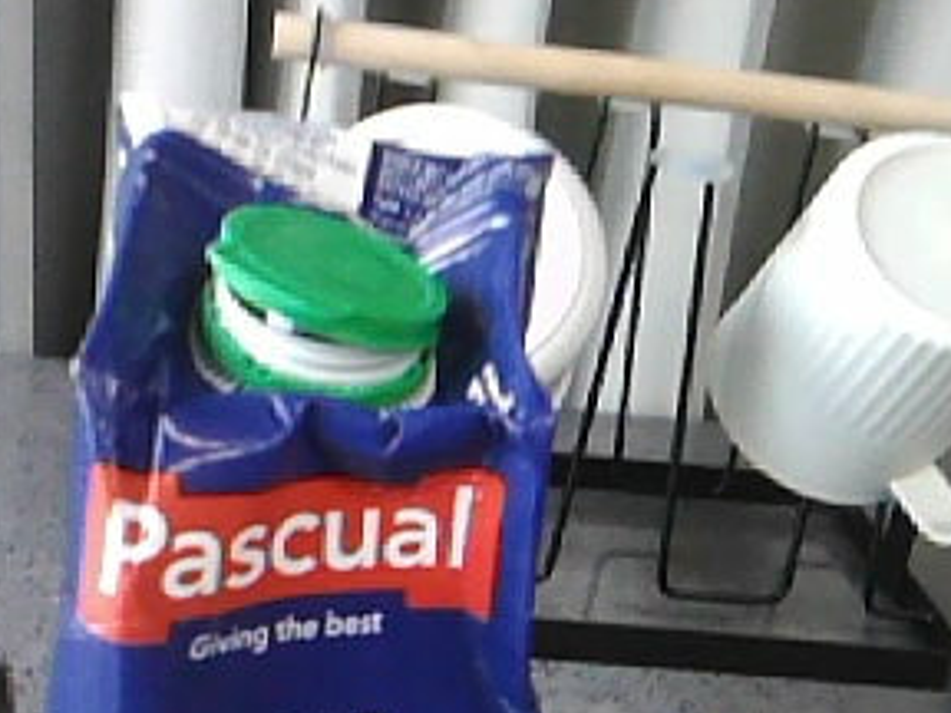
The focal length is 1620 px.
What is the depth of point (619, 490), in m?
0.604
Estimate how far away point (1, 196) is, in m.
0.626
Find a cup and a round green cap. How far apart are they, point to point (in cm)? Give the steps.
Cup: at (916, 295), depth ≈ 43.6 cm
Round green cap: at (335, 278), depth ≈ 19.8 cm
Gap in the image plane ≈ 13.1 cm
Depth gap = 43.6 − 19.8 = 23.8 cm
Total distance = √(gap in the image plane² + depth gap²) = √(13.1² + 23.8²) = 27.2 cm
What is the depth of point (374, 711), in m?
0.203
